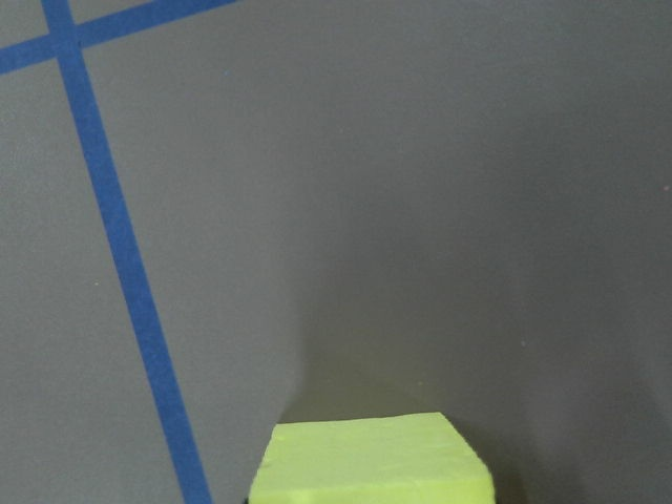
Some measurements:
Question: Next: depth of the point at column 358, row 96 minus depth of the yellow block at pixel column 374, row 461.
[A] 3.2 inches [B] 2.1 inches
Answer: B

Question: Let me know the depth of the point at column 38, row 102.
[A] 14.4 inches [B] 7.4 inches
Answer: B

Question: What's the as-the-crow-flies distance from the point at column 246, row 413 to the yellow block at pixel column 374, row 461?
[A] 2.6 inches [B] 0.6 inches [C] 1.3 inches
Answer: A

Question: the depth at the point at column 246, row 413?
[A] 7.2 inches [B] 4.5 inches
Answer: A

